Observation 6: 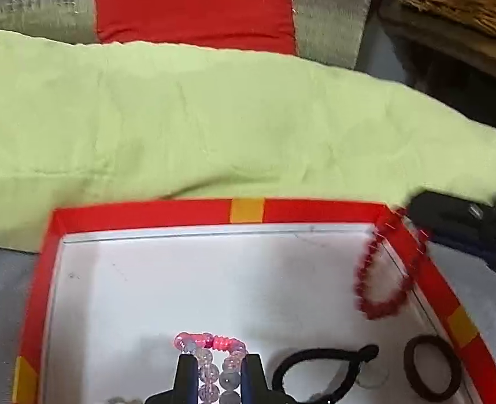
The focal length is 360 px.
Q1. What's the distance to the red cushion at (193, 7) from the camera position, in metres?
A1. About 0.64 meters.

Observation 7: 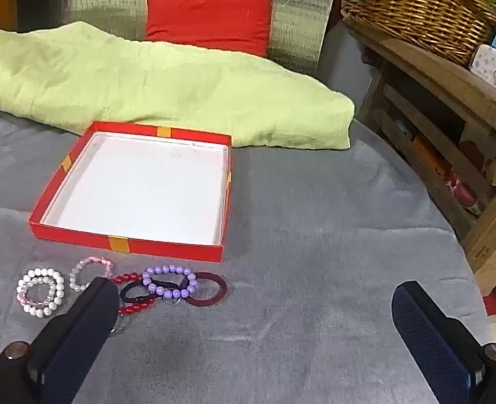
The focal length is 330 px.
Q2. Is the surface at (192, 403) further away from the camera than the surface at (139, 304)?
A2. No.

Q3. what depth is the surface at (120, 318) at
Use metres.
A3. About 0.33 meters.

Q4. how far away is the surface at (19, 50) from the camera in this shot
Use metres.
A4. About 0.53 meters.

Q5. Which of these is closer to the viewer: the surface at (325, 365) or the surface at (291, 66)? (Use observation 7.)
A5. The surface at (325, 365).

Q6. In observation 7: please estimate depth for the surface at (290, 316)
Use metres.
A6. About 0.37 meters.

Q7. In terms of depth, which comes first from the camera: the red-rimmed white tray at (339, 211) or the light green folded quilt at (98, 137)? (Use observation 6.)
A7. The light green folded quilt.

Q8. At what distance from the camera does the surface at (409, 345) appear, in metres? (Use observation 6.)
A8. About 0.20 meters.

